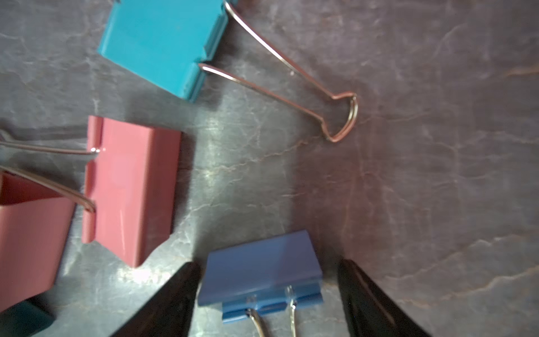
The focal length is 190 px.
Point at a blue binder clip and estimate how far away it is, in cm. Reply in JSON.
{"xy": [161, 36], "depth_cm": 7.2}
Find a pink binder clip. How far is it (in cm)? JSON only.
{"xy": [126, 201], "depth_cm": 7.8}
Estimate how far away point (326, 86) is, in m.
0.09
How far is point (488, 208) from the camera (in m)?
0.09
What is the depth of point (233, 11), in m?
0.08
